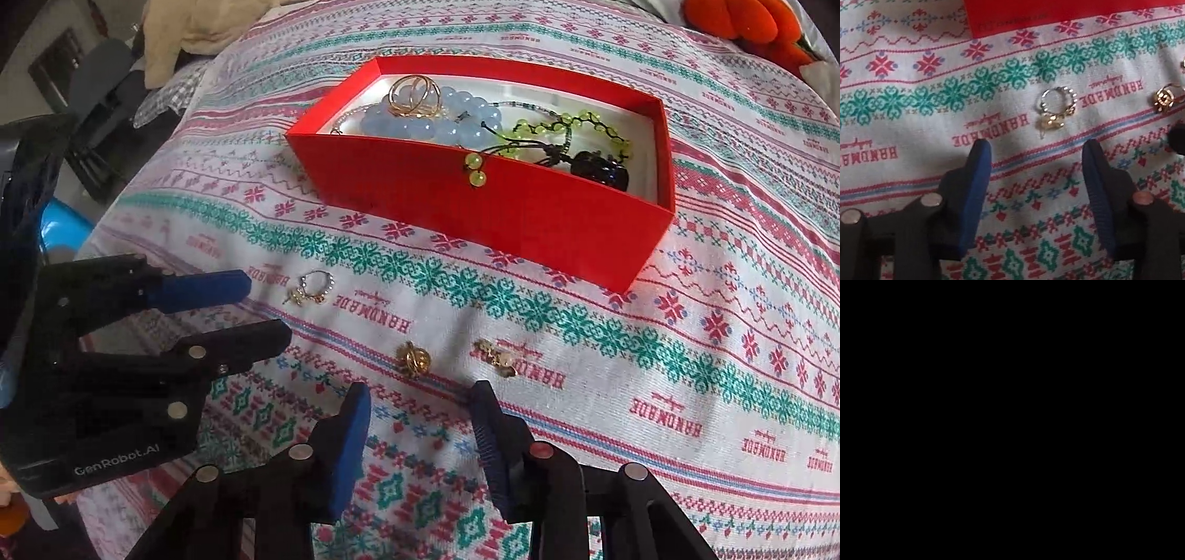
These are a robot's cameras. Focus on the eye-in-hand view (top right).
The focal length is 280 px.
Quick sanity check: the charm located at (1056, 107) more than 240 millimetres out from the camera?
No
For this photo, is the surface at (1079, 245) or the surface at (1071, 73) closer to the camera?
The surface at (1079, 245)
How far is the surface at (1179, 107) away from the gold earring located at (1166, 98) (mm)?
10 millimetres
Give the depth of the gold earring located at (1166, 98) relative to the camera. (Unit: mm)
144 millimetres
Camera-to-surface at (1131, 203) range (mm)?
78 millimetres
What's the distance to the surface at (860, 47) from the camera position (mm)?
142 millimetres
